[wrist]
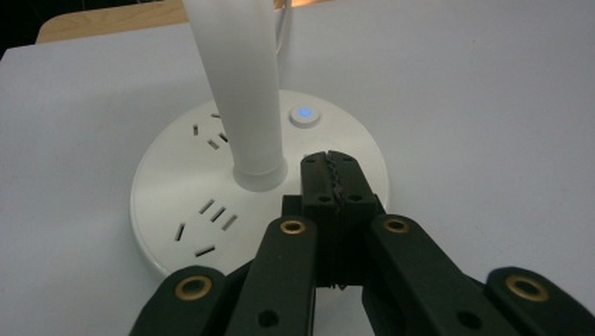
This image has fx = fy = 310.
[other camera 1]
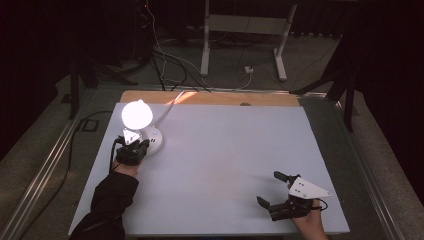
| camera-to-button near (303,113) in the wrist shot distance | 6 inches |
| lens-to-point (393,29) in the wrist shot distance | 10 inches |
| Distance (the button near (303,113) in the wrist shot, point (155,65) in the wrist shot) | 6 inches |
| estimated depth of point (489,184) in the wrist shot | 7 inches |
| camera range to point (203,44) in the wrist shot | 3 inches |
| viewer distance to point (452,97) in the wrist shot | 8 inches |
